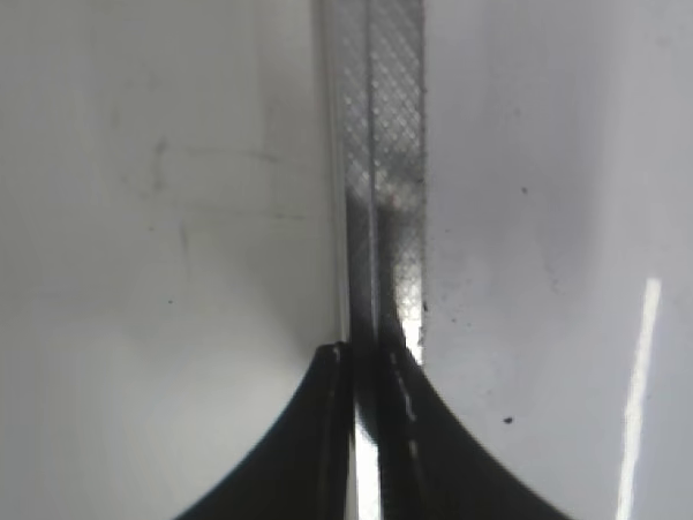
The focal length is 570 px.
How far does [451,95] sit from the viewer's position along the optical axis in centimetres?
10.5

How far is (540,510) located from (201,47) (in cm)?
8.9

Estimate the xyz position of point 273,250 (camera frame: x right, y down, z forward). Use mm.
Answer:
(-15, -2, 114)

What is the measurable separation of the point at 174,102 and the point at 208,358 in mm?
53

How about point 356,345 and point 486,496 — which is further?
point 356,345

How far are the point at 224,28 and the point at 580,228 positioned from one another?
0.081 m

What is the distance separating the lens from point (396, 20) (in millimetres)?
99

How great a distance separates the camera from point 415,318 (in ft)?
0.386

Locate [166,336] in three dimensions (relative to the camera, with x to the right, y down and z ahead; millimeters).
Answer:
(-37, 16, 119)

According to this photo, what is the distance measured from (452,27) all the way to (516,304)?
0.057m

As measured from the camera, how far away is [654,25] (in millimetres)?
107

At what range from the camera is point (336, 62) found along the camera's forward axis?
101 mm

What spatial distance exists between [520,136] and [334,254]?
0.043m

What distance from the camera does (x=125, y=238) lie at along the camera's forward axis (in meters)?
0.111

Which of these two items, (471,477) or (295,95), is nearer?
(471,477)

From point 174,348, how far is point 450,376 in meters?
0.059

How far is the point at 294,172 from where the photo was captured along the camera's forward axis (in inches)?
4.24

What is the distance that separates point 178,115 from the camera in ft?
0.343

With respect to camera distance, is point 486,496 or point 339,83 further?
point 339,83

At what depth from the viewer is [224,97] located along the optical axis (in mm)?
104

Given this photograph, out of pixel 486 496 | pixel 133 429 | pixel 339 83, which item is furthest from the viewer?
pixel 133 429

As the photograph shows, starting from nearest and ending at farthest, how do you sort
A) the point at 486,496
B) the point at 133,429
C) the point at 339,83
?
the point at 486,496 < the point at 339,83 < the point at 133,429

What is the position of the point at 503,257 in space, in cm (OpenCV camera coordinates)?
(3.2, 0.0, 11.5)
